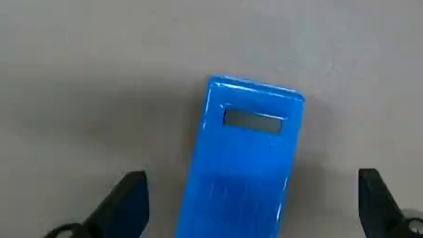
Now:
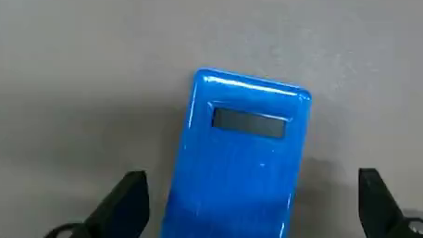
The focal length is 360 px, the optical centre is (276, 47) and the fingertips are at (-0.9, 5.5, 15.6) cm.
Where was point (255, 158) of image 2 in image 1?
[256, 151]
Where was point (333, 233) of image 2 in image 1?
[326, 212]
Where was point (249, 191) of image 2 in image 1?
[251, 177]
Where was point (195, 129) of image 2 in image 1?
[209, 126]
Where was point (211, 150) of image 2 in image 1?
[221, 143]
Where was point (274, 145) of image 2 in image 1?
[273, 140]
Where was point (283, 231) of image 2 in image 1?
[280, 212]
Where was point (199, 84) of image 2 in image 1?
[212, 90]
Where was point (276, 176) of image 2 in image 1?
[273, 165]
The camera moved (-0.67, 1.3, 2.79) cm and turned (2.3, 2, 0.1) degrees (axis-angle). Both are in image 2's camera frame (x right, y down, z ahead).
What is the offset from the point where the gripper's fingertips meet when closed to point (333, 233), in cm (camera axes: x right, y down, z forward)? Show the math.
In image 1: (326, 212)
Lens distortion: small
Corrected for the turn = (326, 212) rotated by (-2.3, -2, -0.1) degrees = (314, 229)
Disparity in x = 314 - 333 = -19 px
Pixels from centre = 314 - 276 = 38 px
Depth = (focal length * move right - pixels from centre * move ahead) / disparity = (360 * (-0.67) - 38 * 2.79) / (-19) = (-241.2 - 106.02) / (-19) = -347.22 / (-19) = 18.3 cm
Right of the camera ≈ 3.0 cm
Down from the camera ≈ 9.6 cm
Offset = (right, down, depth) - fingertips = (3.0, 9.6, 18.3) - (-0.9, 5.5, 15.6) = (3.9, 4.1, 2.7) cm
Between the fingers? no
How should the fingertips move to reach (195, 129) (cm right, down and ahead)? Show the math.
In image 1: (209, 126)
Lens distortion: small
Corrected for the turn = (209, 126) rotated by (-2.3, -2, -0.1) degrees = (195, 142)
Disparity in y = 142 - 129 = 13 px
Pixels from centre = 142 - 47 = 95 px
Depth = (focal length * move down - pixels from centre * move ahead) / disparity = (360 * 1.3 - 95 * 2.79) / 13 = (468 - 265.05) / 13 = 202.95 / 13 = 15.6 cm
Right of the camera = (x - centre x) * depth / focal length = (195 - 276) * 15.6 / 360 = -3.5 cm
Down from the camera = (y - centre y) * depth / focal length = (129 - 47) * 15.6 / 360 = 3.6 cm
Offset = (right, down, depth) - fingertips = (-3.5, 3.6, 15.6) - (-0.9, 5.5, 15.6) = (-2.6, -1.9, 0.0) cm
Between the fingers? no
